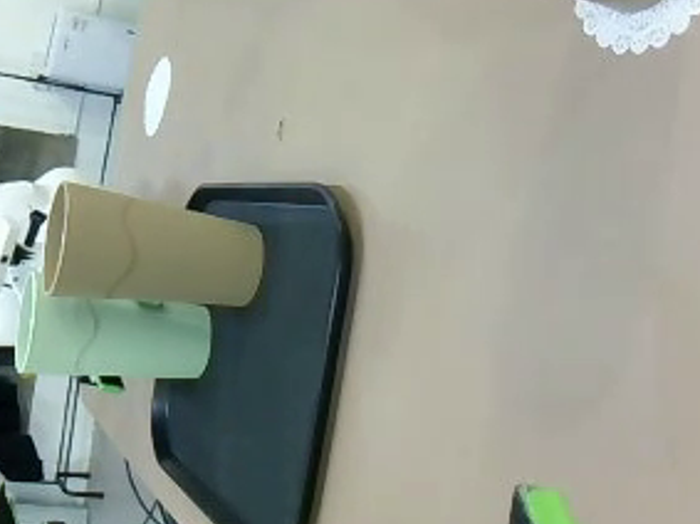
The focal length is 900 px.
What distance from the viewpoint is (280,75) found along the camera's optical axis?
71.3 cm

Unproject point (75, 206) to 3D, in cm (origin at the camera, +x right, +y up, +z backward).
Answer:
(-19.0, 3.9, -60.4)

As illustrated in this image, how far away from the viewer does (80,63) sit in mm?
4224

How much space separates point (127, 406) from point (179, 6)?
0.47 m

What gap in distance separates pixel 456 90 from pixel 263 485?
0.31 m

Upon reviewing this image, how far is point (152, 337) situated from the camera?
2.432 ft

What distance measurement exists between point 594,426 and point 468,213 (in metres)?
0.14

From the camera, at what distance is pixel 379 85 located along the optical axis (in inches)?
22.29

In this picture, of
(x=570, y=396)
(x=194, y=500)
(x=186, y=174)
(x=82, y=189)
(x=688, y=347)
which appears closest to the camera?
(x=688, y=347)

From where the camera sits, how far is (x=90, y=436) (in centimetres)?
445.5

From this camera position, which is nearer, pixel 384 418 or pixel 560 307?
pixel 560 307

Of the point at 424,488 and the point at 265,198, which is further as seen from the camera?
the point at 265,198

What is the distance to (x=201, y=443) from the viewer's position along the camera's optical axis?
74.3 cm

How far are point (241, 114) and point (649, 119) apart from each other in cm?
48.9

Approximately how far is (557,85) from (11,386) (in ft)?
13.90

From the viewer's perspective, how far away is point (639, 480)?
335 millimetres

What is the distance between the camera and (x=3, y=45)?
414.0cm

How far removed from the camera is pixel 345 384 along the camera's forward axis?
55.4 centimetres

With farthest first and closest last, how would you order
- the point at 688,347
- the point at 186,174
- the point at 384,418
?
the point at 186,174
the point at 384,418
the point at 688,347

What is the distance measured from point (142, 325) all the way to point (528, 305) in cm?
41.4

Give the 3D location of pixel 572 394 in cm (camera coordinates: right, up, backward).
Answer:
(9.6, -5.6, -37.7)

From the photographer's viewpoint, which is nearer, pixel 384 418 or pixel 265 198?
pixel 384 418

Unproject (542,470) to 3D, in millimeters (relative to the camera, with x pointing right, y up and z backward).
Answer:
(86, -92, -385)
